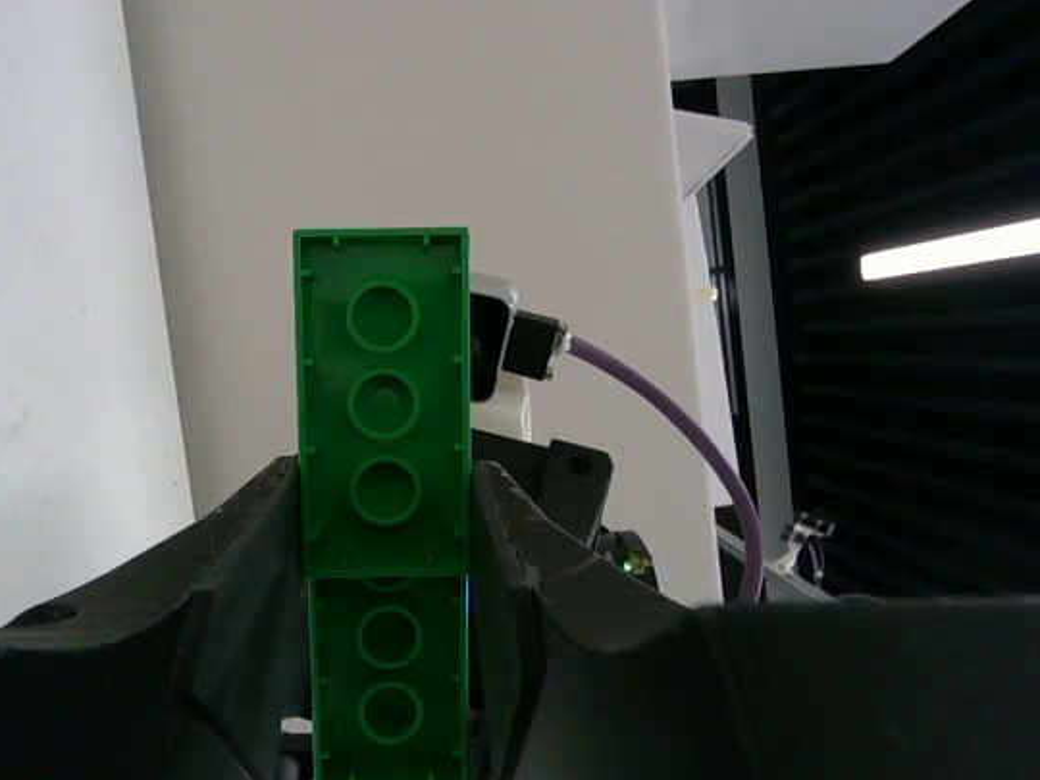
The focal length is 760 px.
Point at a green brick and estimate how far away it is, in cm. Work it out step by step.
Location: (388, 632)
Edge pixels: (314, 685), (464, 682)
Size in the image = √((464 − 314)² + (685 − 682)²) = 150 px
Real size ≈ 3.0 cm
Depth = focal length × real size ÷ size in the image = 760 × 3.0 ÷ 150 = 15.2 cm
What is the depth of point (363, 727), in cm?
15.1
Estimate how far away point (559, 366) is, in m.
0.808
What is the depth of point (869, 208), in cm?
328.7
